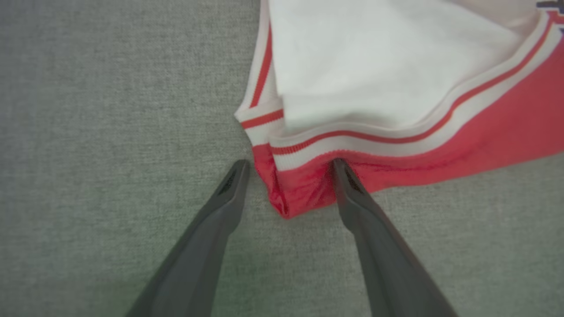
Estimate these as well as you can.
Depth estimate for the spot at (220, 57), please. 94 mm
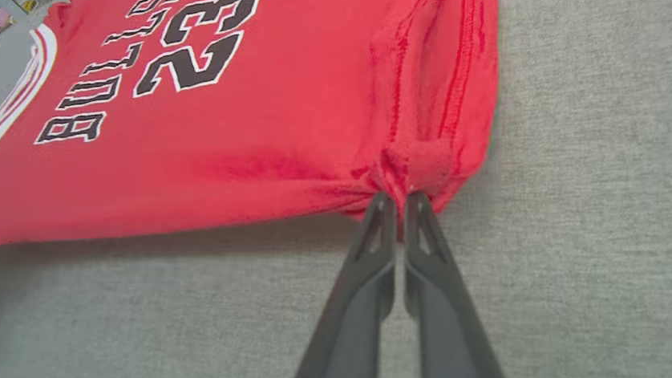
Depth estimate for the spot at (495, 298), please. 128 mm
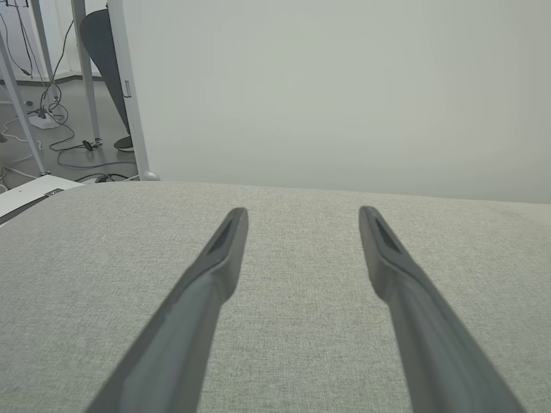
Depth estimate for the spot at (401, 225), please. 339 mm
